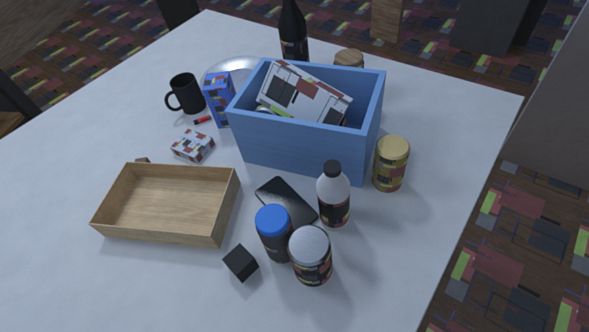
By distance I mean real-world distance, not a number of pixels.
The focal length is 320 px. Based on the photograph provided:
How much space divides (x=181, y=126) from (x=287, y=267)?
530 millimetres

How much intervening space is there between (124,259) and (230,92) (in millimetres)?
456

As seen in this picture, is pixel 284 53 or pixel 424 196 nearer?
pixel 424 196

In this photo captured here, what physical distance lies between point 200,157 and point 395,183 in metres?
0.48

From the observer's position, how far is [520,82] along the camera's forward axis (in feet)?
6.49

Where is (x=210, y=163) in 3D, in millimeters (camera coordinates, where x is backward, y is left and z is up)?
(-810, 215, 6)

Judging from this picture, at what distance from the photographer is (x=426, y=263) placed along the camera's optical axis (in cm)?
58.9

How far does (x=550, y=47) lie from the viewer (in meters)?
2.15

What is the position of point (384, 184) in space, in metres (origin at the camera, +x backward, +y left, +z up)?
(-0.668, -0.191, -0.040)

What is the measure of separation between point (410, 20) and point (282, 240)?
2.61 m

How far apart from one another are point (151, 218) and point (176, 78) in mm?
413

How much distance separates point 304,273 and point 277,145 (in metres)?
0.28

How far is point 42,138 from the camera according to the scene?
0.96 metres

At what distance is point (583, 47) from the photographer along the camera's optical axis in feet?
3.68

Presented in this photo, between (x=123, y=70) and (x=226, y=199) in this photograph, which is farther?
(x=123, y=70)

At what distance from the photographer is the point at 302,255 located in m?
0.51

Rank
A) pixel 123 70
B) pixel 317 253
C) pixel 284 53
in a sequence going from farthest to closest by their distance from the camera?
1. pixel 123 70
2. pixel 284 53
3. pixel 317 253

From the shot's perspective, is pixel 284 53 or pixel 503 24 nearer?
pixel 284 53

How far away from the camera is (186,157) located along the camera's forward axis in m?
0.82

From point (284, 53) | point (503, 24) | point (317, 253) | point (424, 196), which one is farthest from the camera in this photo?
point (503, 24)

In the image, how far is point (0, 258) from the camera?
0.71 meters

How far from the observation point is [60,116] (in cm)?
101.5

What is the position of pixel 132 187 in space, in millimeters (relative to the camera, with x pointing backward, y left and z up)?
(-788, 404, -53)
